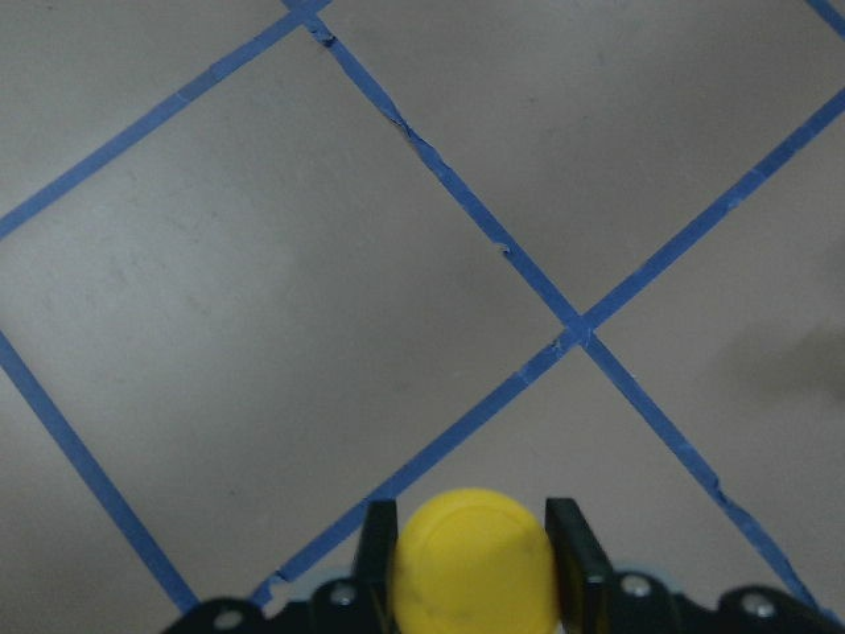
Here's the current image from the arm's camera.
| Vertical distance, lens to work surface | 32.5 cm |
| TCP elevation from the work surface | 15.8 cm |
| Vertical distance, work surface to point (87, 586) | 0.0 cm |
